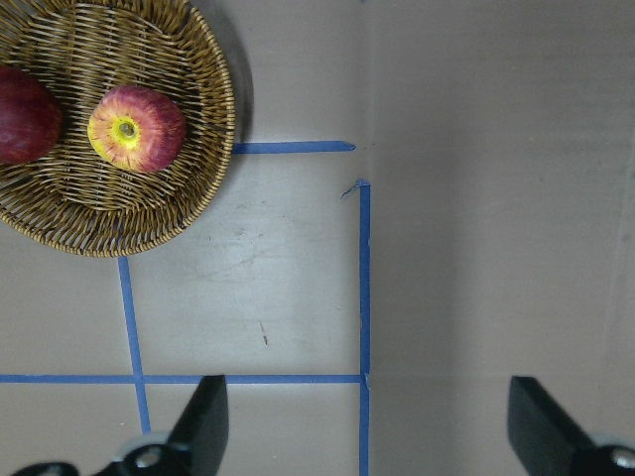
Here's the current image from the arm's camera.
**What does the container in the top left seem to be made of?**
It seems to be made of woven wicker or a similar plant fibre.

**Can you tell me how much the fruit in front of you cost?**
I can't tell what it cost from a photo.

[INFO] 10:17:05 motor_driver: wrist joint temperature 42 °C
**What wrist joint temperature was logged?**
The logged wrist joint temperature was 42 °C.

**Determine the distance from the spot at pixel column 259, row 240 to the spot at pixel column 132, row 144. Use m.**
0.144m

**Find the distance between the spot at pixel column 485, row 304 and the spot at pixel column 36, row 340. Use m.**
0.462m

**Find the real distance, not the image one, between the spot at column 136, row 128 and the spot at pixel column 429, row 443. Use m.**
0.426m

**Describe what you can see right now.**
I see a woven basket holding two reddish fruits at the top left of a pale grey surface marked with strips of blue tape, with the dark tips of my gripper at the bottom edge.

